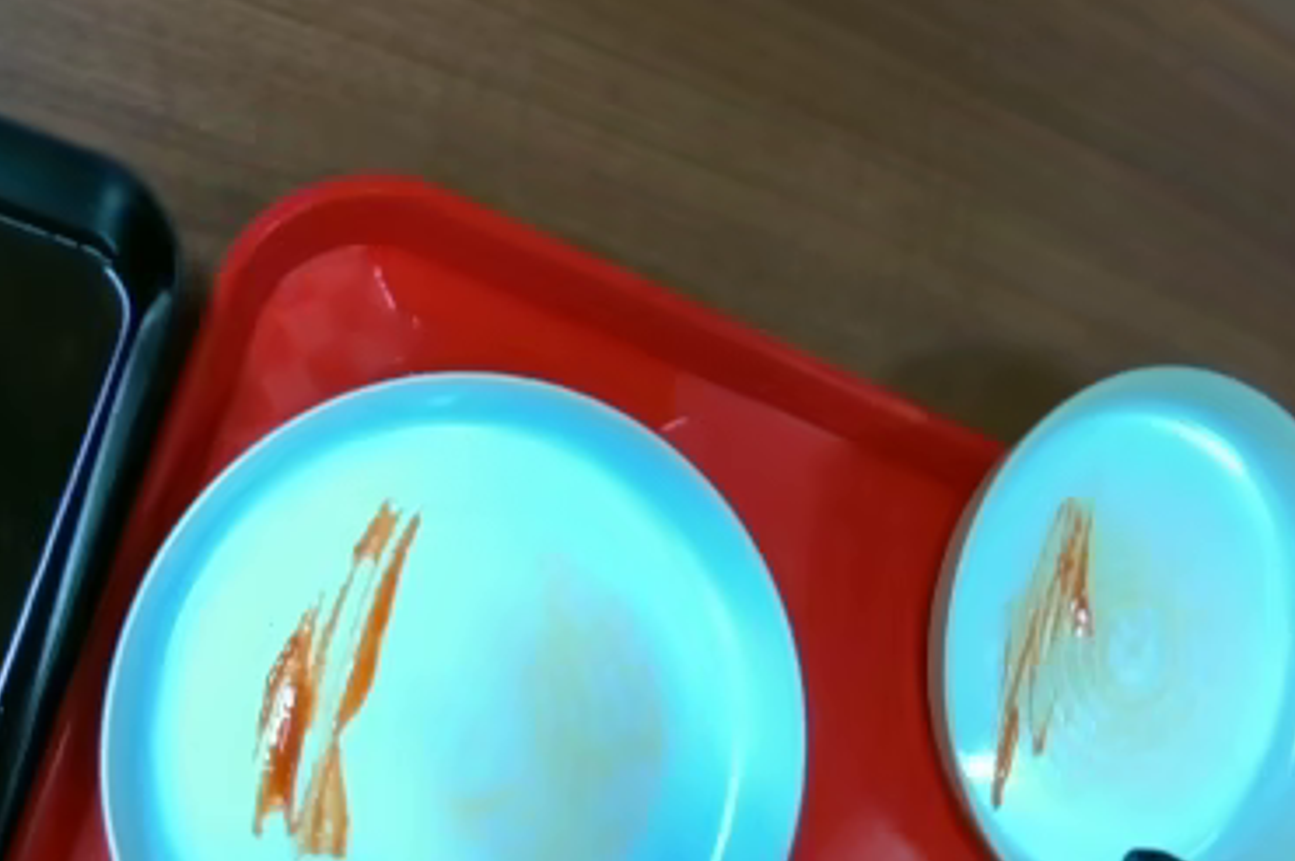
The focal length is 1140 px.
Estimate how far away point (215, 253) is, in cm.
29.8
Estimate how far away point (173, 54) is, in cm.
30.0
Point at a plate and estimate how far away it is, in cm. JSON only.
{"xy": [460, 593], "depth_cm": 30.3}
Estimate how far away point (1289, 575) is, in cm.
40.0
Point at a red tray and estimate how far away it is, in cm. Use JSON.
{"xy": [383, 285], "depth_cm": 31.1}
